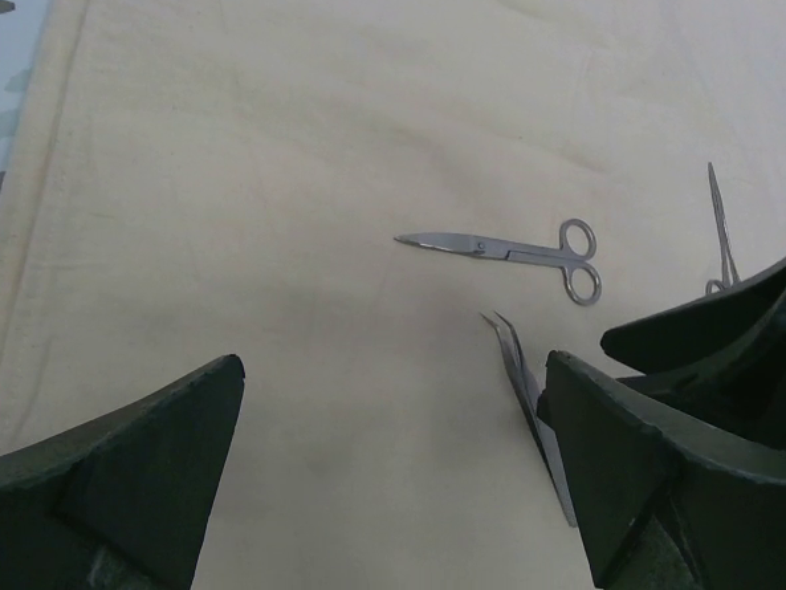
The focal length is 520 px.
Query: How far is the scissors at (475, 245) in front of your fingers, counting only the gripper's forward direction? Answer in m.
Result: 0.113 m
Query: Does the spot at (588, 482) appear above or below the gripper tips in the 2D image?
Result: below
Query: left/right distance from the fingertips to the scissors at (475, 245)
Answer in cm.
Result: 3.6 cm to the right
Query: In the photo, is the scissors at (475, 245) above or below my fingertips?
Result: above
